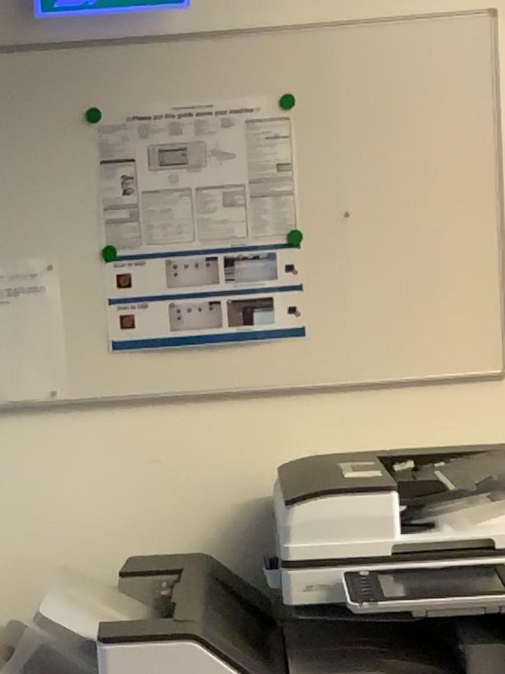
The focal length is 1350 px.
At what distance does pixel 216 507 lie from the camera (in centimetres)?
287

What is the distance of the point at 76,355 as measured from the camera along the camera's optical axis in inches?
111

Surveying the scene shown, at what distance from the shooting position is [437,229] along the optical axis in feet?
9.32

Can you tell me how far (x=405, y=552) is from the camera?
2345mm

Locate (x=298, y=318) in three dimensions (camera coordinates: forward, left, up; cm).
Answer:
(284, -9, 4)

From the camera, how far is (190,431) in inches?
112

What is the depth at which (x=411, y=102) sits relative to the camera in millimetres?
2822

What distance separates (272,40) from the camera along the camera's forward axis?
2803 mm

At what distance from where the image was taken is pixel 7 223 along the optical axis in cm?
279

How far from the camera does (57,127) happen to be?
2787 millimetres
